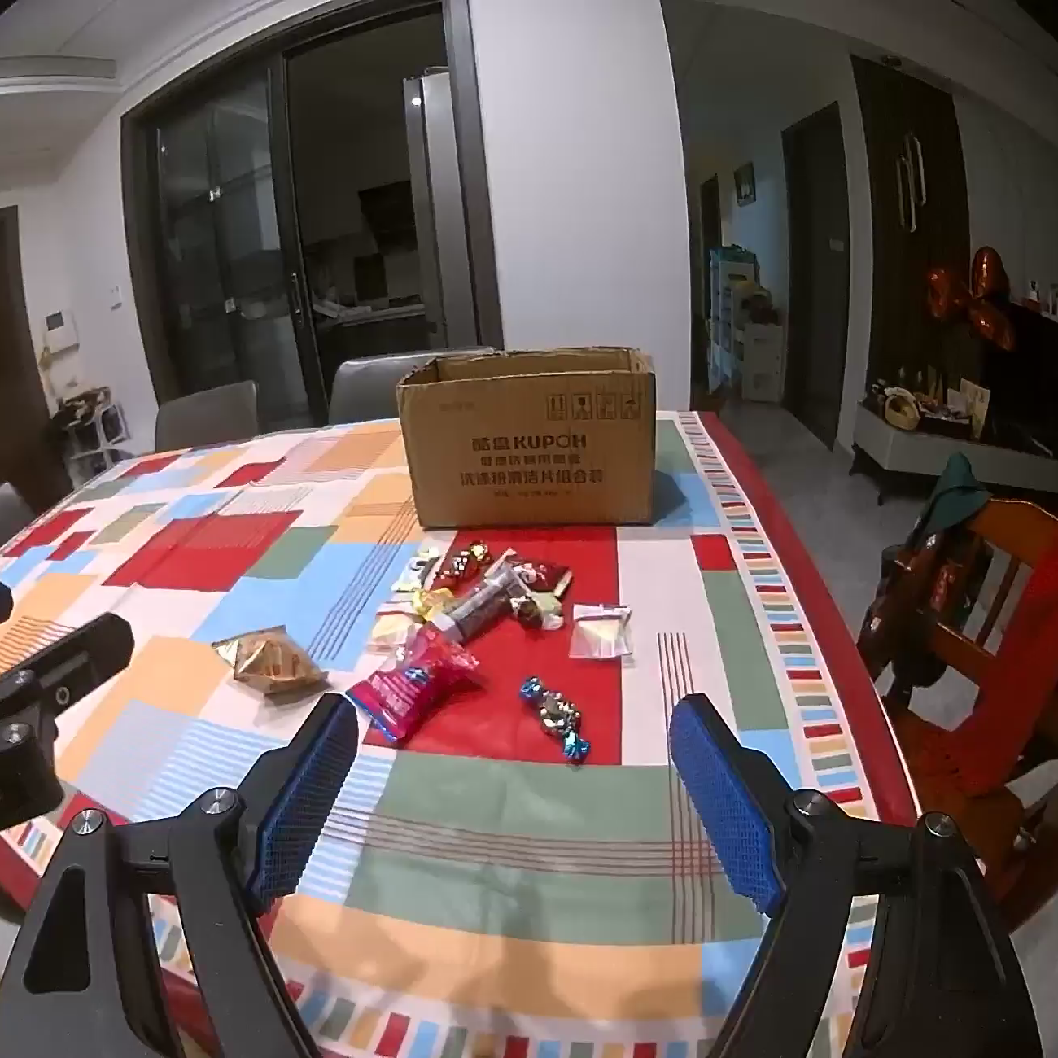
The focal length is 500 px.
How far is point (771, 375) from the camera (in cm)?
321.2
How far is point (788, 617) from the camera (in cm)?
35.1
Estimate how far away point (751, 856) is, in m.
0.067
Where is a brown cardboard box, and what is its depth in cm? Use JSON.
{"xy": [513, 439], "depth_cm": 44.7}
